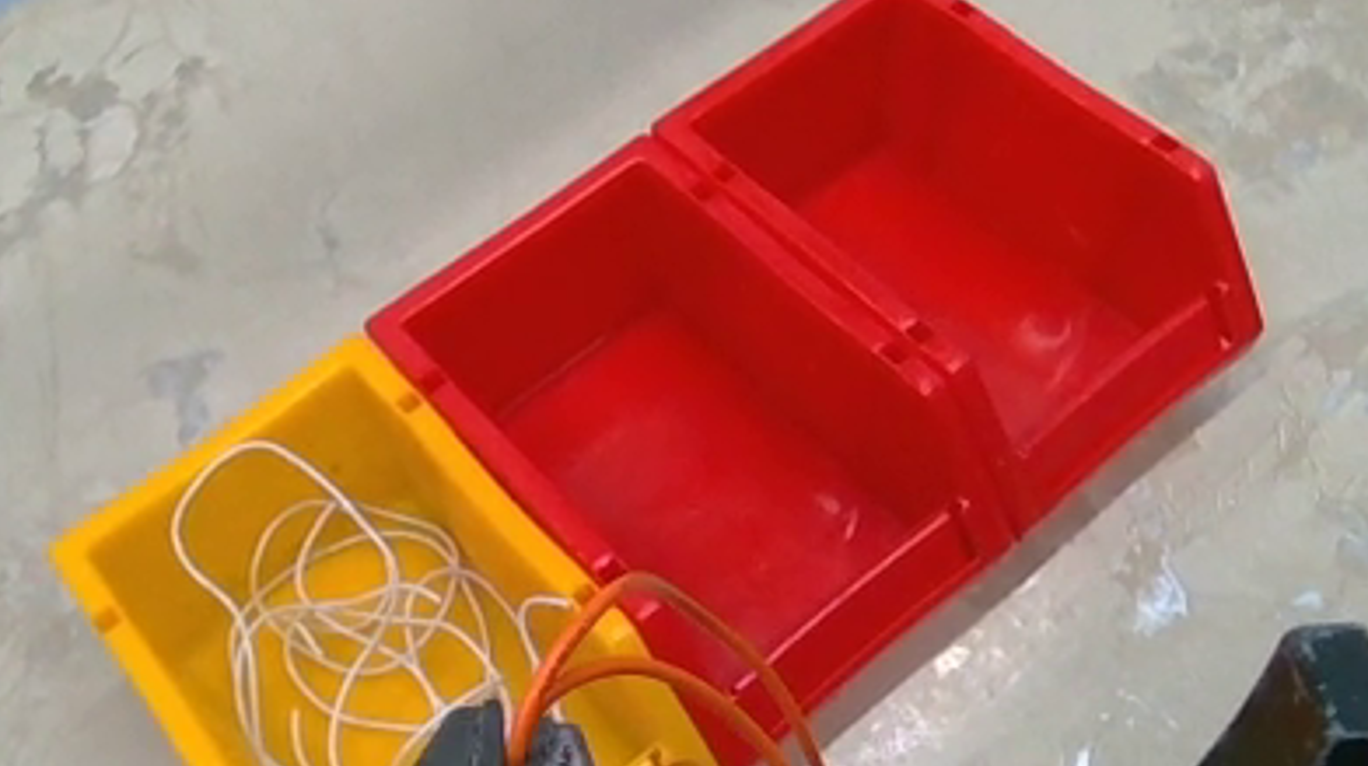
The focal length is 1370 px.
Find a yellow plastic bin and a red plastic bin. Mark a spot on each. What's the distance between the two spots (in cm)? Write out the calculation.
Yellow plastic bin: pixel (344, 414), depth ~ 44.2 cm
Red plastic bin: pixel (1037, 236), depth ~ 50.4 cm
Offset in the image plane ~ 25.5 cm
Depth offset = 50.4 - 44.2 = 6.2 cm
Distance = sqrt(offset in the image plane**2 + depth offset**2) = sqrt(25.5**2 + 6.2**2) = 26.2 cm
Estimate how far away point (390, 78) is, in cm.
60.1
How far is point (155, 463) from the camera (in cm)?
51.6
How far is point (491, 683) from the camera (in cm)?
45.2
